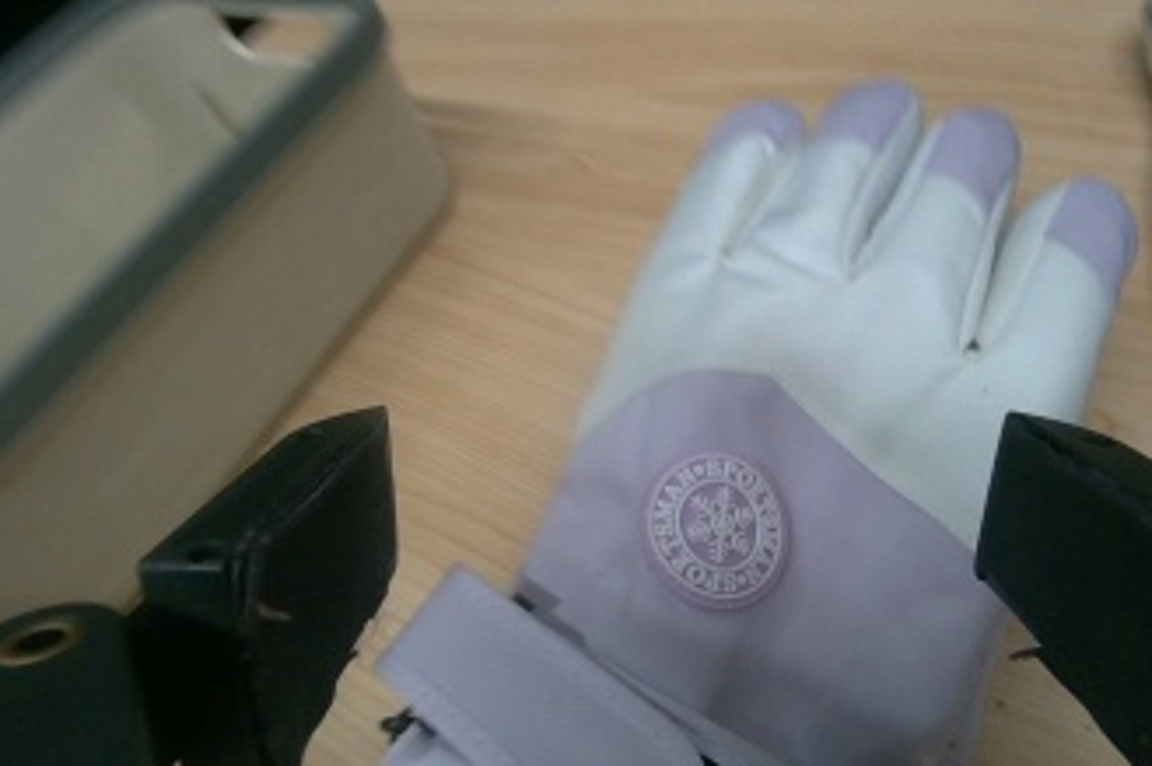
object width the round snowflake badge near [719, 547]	26 mm
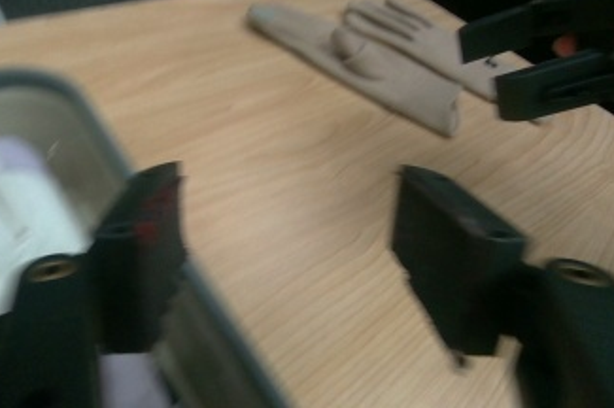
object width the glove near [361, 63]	47 mm
